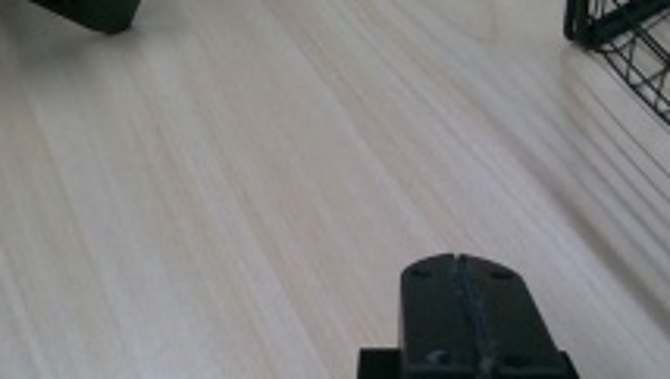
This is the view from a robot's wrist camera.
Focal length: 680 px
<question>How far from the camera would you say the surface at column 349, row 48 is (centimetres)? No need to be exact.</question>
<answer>22</answer>
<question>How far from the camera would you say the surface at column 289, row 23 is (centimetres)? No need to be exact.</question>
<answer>23</answer>
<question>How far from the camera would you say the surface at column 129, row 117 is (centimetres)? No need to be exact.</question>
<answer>22</answer>
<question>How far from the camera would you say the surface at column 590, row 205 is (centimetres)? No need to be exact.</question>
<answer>17</answer>
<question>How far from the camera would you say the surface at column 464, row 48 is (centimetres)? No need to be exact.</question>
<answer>21</answer>
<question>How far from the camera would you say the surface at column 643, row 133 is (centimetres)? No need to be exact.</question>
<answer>18</answer>
